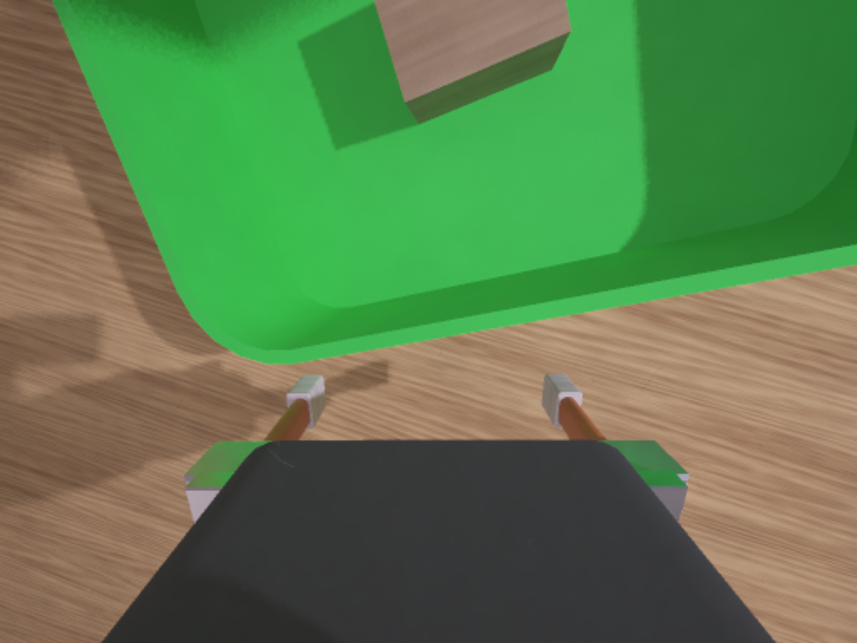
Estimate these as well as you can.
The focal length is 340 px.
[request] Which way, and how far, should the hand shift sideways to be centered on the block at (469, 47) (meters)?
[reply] 0.014 m right
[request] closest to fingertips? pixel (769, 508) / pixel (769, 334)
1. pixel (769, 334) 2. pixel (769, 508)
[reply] 1
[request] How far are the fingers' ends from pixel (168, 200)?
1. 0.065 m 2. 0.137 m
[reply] 2
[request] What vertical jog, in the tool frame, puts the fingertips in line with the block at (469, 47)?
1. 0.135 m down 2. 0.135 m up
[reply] 2
